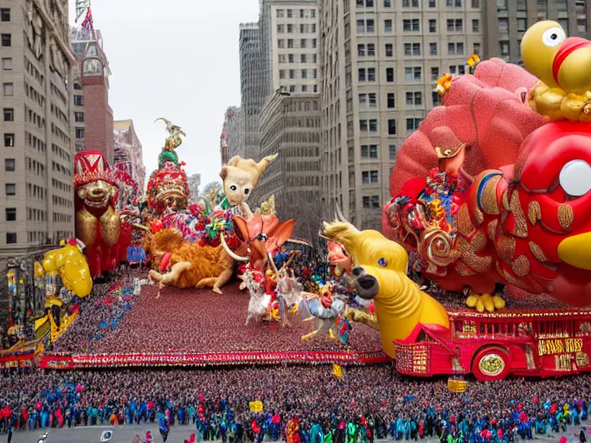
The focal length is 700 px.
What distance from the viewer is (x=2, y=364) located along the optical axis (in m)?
24.1

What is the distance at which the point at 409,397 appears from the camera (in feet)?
63.8

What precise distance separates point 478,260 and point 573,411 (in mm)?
5541

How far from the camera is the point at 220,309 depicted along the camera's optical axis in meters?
30.6

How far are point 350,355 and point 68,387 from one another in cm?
905

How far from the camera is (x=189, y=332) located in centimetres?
2644

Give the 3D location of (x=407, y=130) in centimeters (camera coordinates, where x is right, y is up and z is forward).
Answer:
(857, 701, 5356)

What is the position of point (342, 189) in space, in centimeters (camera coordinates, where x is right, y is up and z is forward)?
(374, 260, 5593)

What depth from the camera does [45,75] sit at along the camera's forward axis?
4541cm

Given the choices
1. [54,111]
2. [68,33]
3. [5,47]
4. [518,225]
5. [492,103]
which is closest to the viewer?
[518,225]

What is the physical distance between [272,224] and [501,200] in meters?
13.3

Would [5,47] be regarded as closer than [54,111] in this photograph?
Yes

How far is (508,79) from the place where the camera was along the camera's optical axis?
81.5 ft

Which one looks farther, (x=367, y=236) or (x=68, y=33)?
(x=68, y=33)

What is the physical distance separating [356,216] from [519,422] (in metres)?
36.4

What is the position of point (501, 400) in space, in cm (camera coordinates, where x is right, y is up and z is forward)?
(565, -490, 1911)

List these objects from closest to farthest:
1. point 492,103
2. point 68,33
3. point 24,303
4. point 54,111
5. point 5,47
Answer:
point 492,103, point 24,303, point 5,47, point 54,111, point 68,33

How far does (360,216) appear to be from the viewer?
53.0 meters

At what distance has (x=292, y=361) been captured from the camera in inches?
938

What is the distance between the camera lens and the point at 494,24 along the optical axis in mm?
52078

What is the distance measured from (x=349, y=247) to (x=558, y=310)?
6935 mm

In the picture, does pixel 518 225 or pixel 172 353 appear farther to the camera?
pixel 172 353

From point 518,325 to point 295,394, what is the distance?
7367 mm
